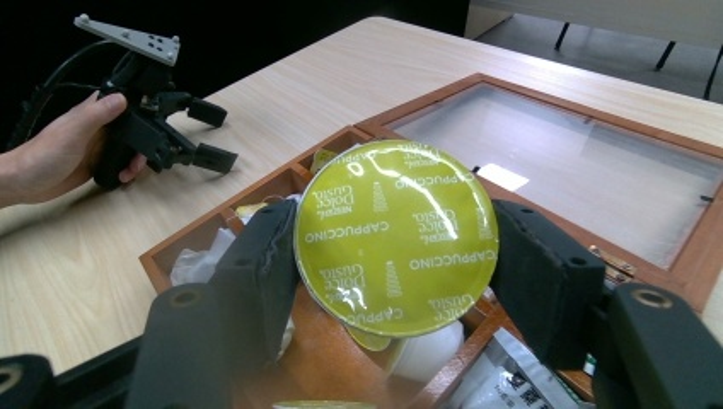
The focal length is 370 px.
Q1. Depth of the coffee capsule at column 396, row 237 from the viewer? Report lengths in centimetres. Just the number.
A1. 8.8

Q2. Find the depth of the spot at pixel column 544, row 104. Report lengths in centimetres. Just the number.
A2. 37.3

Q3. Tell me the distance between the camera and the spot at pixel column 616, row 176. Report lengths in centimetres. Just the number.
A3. 29.7

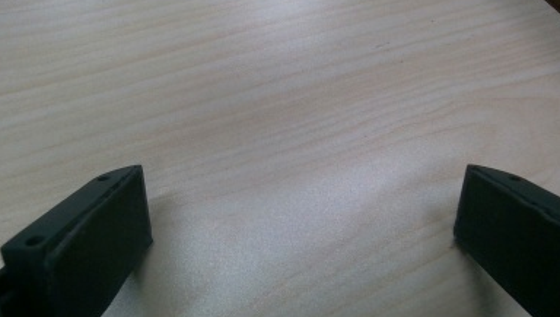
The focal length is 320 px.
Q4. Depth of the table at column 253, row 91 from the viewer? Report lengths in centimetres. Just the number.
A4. 13.2

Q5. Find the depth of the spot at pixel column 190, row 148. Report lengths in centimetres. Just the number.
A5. 12.0

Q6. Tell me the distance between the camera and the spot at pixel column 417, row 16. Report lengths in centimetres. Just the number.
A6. 15.8

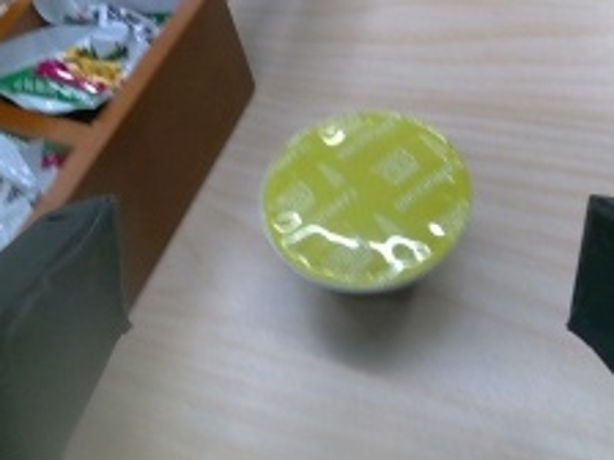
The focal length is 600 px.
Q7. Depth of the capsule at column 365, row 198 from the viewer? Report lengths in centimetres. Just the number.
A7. 14.9

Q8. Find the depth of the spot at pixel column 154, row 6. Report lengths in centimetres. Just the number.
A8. 19.0

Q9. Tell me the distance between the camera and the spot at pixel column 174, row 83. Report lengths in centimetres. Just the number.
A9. 17.4

